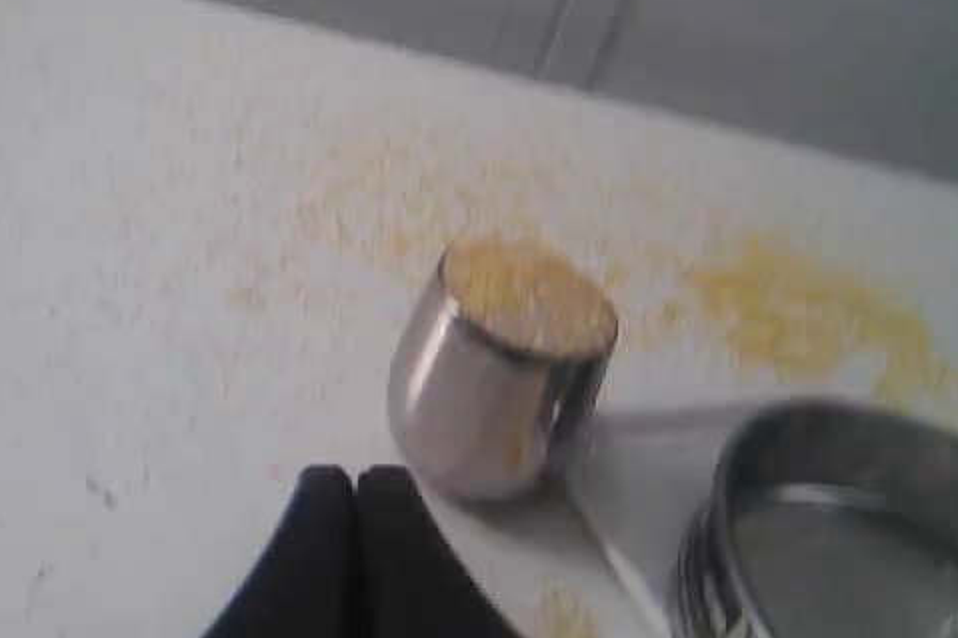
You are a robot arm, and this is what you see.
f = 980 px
1. Quick one: lateral offset from the jaws to the small steel cup near (487, 415)? (Unit: millimeters)
right by 47
2. distance from camera to the small steel cup near (487, 415)? (Unit: millimeters) Number only.
331
